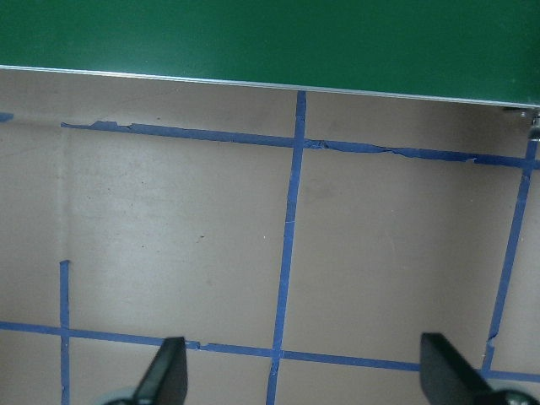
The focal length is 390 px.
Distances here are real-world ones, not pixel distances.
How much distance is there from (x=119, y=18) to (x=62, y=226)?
0.769 feet

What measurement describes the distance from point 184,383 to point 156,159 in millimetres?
309

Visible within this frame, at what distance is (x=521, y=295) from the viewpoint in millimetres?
430

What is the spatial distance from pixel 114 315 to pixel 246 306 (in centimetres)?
15.3

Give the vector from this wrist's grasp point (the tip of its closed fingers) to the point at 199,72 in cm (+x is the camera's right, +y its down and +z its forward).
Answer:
(-7.2, -16.6, 16.9)

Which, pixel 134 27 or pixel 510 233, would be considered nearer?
pixel 134 27

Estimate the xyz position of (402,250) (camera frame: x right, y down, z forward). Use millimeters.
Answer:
(142, 52, 425)

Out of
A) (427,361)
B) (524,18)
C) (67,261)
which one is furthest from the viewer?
(67,261)

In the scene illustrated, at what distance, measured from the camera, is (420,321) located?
1.441ft

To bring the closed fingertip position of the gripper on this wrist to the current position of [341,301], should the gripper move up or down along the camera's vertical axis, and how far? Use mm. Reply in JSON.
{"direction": "down", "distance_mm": 53}

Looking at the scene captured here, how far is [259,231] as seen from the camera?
16.82 inches

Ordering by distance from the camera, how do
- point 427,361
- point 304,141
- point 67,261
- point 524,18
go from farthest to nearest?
point 67,261, point 304,141, point 524,18, point 427,361

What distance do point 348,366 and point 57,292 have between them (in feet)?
1.13

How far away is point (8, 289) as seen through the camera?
45.0 centimetres

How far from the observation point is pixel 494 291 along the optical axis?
43.0cm

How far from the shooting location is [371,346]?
0.45 metres

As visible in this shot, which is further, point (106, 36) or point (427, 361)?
point (106, 36)

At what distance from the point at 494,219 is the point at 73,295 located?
1.550ft

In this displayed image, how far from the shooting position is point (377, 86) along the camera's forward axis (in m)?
0.33

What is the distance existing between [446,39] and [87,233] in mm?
402

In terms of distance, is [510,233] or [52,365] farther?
[52,365]

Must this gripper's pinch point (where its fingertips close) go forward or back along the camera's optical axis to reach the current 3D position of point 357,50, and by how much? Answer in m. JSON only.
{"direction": "forward", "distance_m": 0.163}

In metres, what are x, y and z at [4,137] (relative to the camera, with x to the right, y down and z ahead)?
(-0.286, -0.069, 0.418)

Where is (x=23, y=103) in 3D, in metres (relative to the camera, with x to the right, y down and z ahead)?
(-0.261, -0.104, 0.411)

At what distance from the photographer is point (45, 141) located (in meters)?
0.42

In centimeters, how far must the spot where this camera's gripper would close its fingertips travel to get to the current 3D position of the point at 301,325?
29.7

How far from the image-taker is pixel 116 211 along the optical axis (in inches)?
16.88
